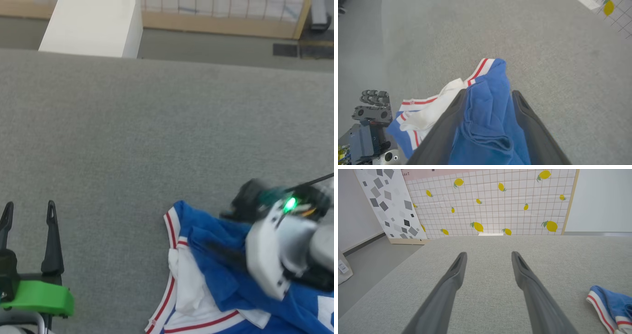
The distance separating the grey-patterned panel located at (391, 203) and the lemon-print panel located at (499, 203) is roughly 105 centimeters.
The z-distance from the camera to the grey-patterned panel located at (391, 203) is 106 centimeters.
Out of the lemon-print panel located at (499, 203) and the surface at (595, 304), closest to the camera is the surface at (595, 304).
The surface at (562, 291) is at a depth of 21 centimeters.
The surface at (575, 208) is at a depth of 91 centimeters.
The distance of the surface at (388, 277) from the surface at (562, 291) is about 44 centimeters.
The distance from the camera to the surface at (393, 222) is 119 centimeters.
